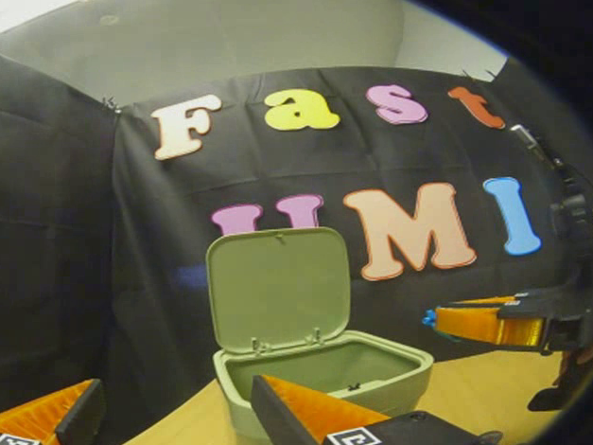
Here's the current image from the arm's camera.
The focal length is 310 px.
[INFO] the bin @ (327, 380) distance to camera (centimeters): 39
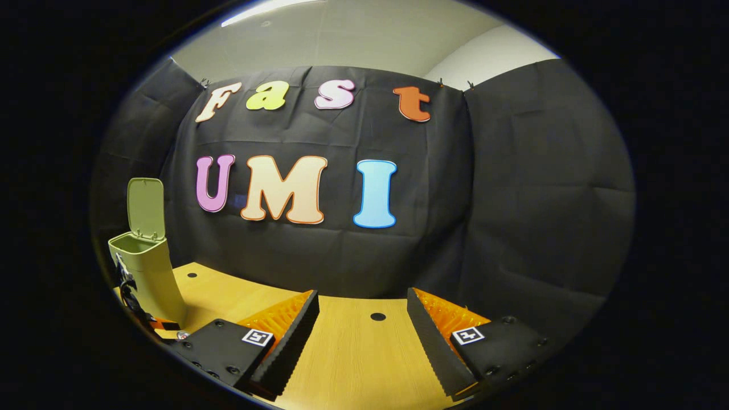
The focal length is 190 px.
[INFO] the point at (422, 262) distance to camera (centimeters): 73
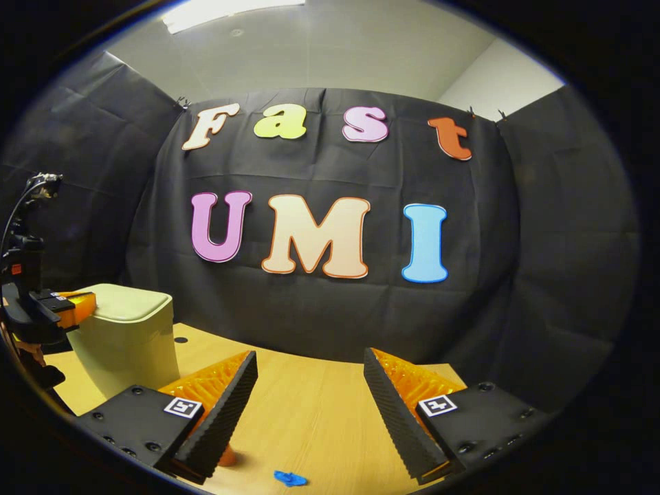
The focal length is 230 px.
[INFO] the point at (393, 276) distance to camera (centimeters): 70
